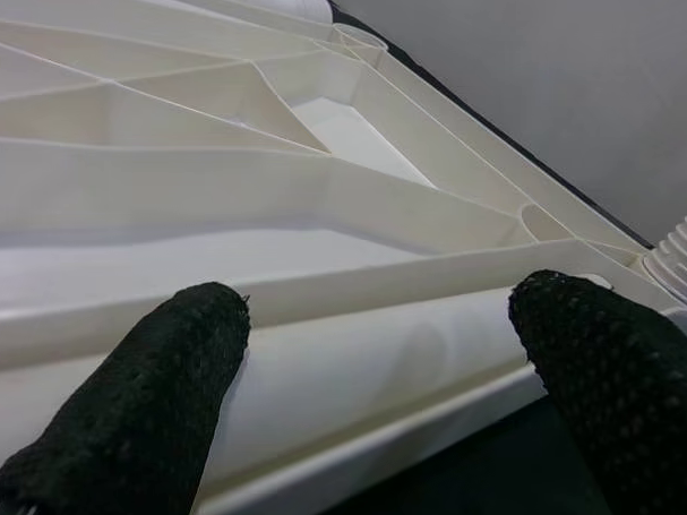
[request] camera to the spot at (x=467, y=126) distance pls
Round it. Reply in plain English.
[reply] Seen from the camera, the spot at (x=467, y=126) lies at a depth of 0.31m.
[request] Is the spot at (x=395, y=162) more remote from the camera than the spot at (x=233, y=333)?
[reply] yep
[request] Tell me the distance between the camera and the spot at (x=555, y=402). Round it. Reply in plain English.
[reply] The photo places the spot at (x=555, y=402) at a depth of 0.09m.
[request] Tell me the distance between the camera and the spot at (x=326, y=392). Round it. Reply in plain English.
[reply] The range from the camera to the spot at (x=326, y=392) is 0.11m.
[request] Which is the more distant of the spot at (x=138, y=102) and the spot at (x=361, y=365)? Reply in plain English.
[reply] Seen from the camera, of the spot at (x=138, y=102) and the spot at (x=361, y=365) the further one is the spot at (x=138, y=102).
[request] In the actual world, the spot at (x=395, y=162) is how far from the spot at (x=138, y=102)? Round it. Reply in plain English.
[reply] Measured point to point, the spot at (x=395, y=162) and the spot at (x=138, y=102) are 0.17m apart.
